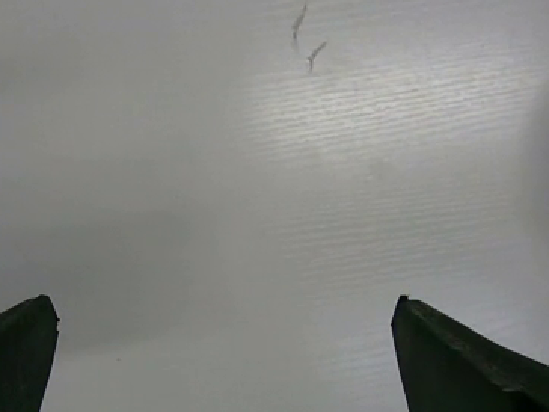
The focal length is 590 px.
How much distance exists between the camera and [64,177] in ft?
0.95

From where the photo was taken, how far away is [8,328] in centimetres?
11.9

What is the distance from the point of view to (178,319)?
0.31 meters

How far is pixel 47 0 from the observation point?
0.28 metres

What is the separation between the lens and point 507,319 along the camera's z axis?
347 millimetres

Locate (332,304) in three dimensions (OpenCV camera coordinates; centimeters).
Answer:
(3.2, 5.4, 32.6)

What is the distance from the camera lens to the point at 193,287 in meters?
0.31

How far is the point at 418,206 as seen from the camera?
326 millimetres

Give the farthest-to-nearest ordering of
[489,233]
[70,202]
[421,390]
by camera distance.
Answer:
1. [489,233]
2. [70,202]
3. [421,390]

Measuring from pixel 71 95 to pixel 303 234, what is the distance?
13.7 centimetres

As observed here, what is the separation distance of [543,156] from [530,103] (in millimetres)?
31

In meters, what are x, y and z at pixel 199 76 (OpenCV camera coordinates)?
(-0.037, -0.064, 0.295)

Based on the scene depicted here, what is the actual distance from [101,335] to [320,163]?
0.15 m

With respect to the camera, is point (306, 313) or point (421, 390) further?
point (306, 313)

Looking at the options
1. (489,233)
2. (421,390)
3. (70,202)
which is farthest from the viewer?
(489,233)

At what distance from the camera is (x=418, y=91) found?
31.6cm

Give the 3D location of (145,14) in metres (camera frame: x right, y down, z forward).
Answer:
(-0.062, -0.092, 0.286)

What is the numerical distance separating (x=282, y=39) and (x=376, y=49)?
0.05 m

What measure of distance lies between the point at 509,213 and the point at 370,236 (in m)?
0.08

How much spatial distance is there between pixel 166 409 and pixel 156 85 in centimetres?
17.4

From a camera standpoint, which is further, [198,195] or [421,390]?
[198,195]

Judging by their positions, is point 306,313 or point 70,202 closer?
point 70,202

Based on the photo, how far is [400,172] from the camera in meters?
0.32
